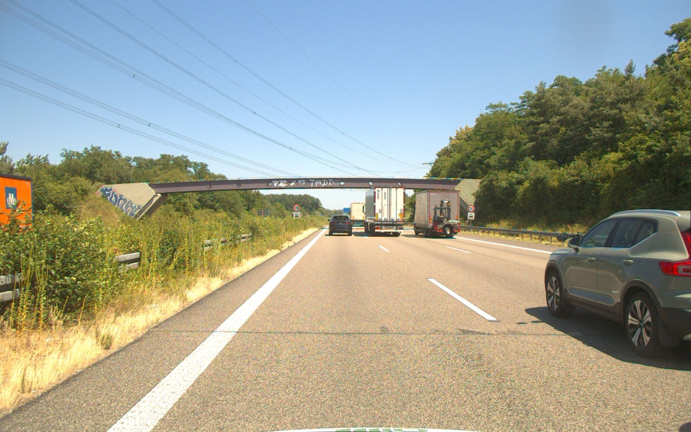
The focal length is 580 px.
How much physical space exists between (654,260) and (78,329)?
7144 mm

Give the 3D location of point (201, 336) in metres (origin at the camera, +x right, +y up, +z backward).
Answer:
(-1.91, -1.51, -7.42)

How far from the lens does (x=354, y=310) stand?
970 centimetres

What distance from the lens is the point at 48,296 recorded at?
6554 mm

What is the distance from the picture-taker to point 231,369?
5.93 metres

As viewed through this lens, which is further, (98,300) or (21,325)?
(98,300)

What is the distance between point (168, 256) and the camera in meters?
13.2

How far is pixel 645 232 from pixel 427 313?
138 inches

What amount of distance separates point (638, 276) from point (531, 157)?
54804 mm

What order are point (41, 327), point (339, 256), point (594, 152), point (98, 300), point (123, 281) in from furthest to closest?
1. point (594, 152)
2. point (339, 256)
3. point (123, 281)
4. point (98, 300)
5. point (41, 327)

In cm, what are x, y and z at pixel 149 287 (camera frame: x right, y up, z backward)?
(-349, -124, -1006)

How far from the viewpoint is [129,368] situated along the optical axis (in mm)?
5841

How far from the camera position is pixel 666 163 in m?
31.2

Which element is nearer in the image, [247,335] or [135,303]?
[247,335]

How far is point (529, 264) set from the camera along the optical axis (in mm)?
19320

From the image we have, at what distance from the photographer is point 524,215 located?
54884mm

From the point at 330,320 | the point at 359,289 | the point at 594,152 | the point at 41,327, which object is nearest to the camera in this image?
the point at 41,327

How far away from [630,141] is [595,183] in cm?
643

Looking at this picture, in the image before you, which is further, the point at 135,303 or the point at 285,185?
the point at 285,185

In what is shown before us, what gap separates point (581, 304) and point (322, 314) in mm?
3867

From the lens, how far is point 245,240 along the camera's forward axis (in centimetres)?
2185

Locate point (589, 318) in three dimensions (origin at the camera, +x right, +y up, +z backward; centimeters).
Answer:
(334, -141, -813)

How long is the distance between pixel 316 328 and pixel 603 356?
3640 mm
